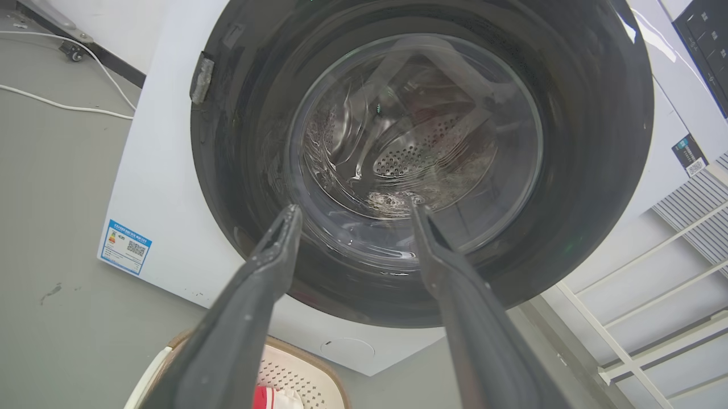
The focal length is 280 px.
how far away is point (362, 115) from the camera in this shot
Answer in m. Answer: 0.370
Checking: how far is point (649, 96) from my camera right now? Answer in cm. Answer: 24.8
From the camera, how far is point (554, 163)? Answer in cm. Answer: 31.3
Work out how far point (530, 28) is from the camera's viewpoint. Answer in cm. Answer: 23.9
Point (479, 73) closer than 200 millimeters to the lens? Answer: no
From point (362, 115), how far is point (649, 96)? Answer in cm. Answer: 29.7
